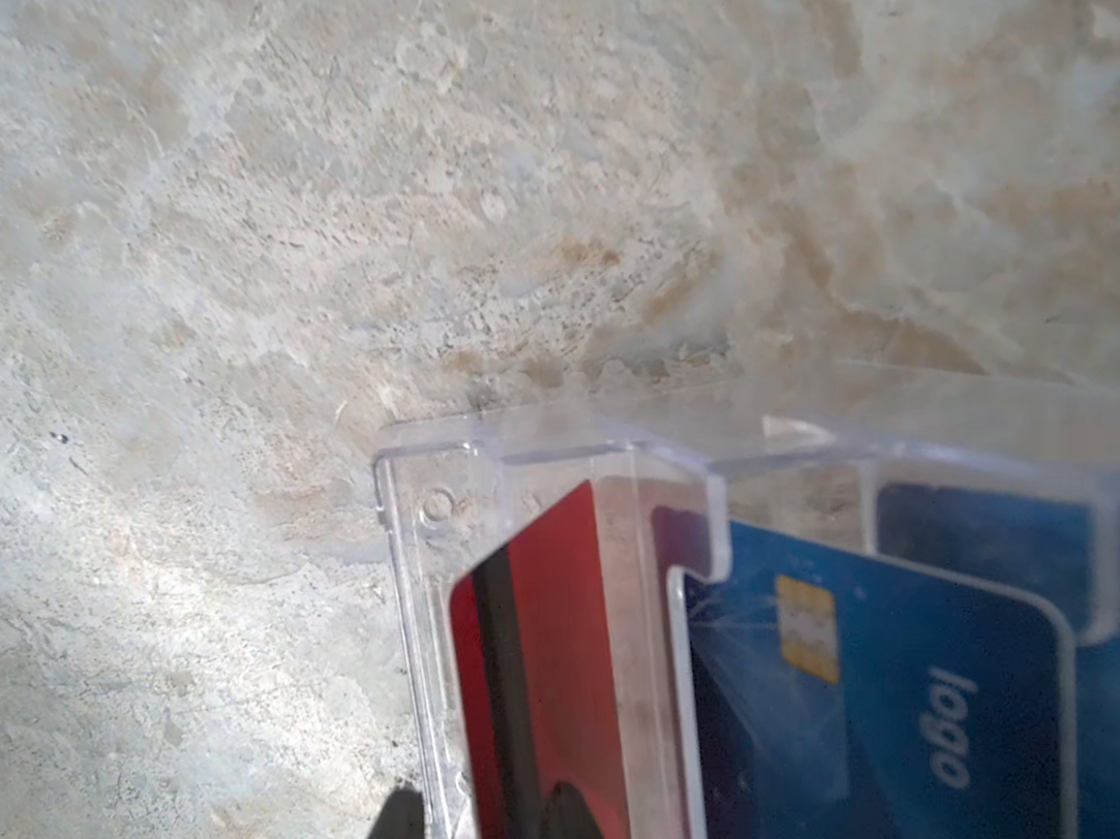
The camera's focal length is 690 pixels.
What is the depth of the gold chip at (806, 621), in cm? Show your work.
Actual size ≈ 1.1 cm
Edges: (803, 582), (812, 675)
Size in the image = √((812 − 803)² + (675 − 582)²) = 93 px
Depth = focal length × actual size ÷ size in the image = 690 × 1.1 ÷ 93 = 8.2 cm
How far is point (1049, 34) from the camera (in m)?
0.136
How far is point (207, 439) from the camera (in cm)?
16.2
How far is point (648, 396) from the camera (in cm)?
15.2
